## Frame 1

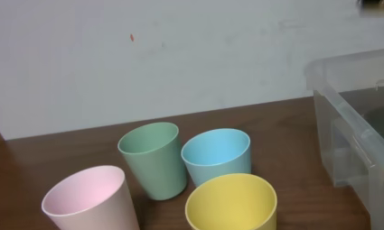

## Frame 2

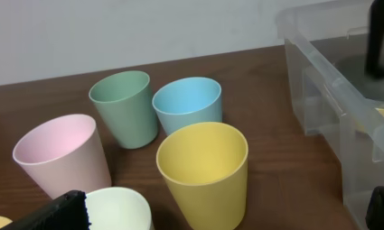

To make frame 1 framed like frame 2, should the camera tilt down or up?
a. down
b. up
a
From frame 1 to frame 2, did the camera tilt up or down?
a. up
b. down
b
